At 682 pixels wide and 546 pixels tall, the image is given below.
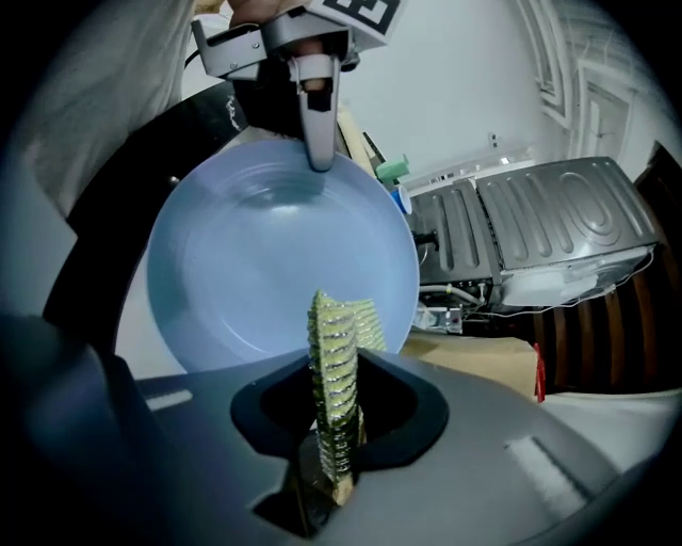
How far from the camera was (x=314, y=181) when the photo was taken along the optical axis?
158 millimetres

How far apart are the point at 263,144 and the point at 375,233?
0.142 meters

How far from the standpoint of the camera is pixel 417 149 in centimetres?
170.8

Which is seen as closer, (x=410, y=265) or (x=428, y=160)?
(x=410, y=265)

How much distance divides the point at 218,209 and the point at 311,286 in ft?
0.393

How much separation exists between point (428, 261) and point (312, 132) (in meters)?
0.611

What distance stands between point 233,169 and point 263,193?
0.037 m

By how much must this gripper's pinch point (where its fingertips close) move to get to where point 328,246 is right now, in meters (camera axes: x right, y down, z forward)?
(-0.010, -0.075, 0.063)

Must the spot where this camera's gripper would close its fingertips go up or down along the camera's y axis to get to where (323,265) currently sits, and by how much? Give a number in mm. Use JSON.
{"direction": "up", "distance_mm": 56}

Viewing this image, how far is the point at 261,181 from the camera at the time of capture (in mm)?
136

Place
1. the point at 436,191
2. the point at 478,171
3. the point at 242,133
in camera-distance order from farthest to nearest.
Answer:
the point at 478,171 > the point at 436,191 > the point at 242,133

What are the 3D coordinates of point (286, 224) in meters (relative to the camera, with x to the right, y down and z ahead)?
(-0.061, -0.045, 0.159)

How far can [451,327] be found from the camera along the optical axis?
21.7cm

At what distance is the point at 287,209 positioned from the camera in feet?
0.516

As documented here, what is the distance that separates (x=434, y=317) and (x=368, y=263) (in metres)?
0.165

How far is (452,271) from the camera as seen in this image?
52.2cm

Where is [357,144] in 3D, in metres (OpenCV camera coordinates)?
(0.030, -0.296, 0.331)

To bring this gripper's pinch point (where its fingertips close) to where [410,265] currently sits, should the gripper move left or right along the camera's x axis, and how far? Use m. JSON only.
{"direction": "right", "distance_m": 0.080}

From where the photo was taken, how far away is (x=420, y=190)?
2192mm

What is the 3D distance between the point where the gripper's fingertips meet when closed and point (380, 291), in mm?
90

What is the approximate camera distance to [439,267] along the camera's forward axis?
56.0 centimetres

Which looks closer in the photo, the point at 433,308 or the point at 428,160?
the point at 433,308

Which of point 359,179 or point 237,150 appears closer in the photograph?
point 237,150

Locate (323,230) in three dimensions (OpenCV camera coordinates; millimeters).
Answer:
(-23, -39, 169)

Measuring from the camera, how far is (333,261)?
171 millimetres

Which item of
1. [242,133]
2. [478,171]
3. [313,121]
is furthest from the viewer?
[478,171]

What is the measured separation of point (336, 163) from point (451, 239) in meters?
0.602
